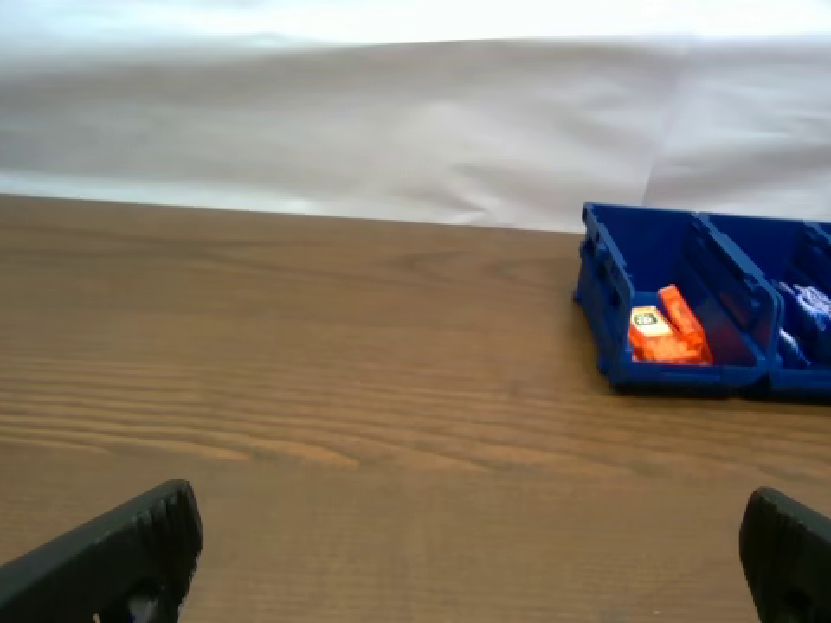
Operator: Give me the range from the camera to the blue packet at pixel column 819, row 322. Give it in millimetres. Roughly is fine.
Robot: approximately 404 millimetres
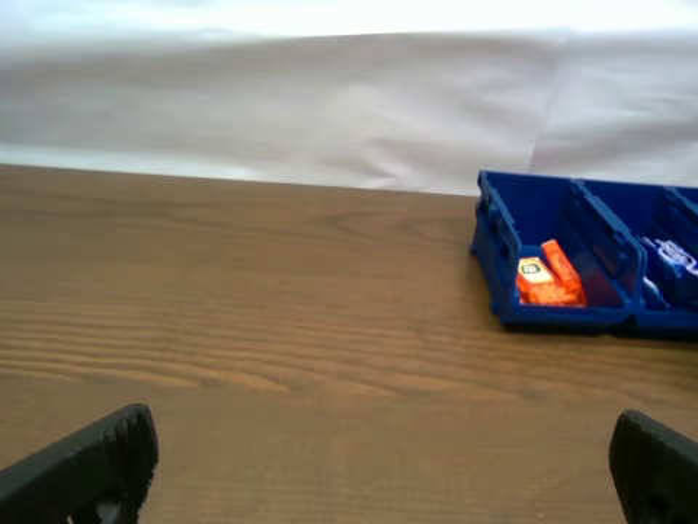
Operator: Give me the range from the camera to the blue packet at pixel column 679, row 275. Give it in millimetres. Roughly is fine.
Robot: approximately 400 millimetres
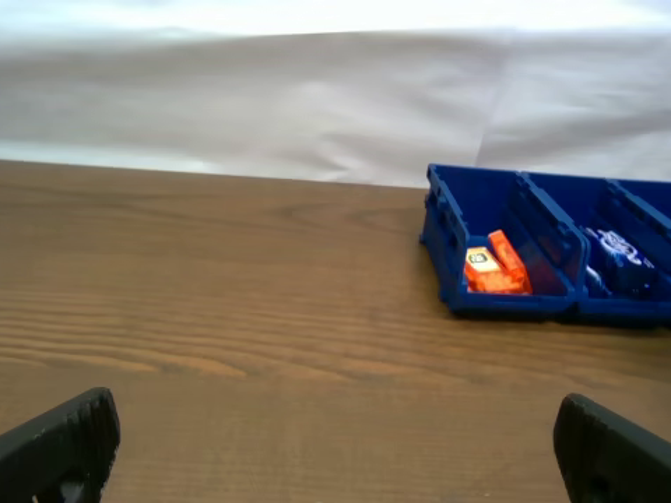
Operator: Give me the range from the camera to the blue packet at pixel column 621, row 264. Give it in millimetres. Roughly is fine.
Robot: approximately 400 millimetres
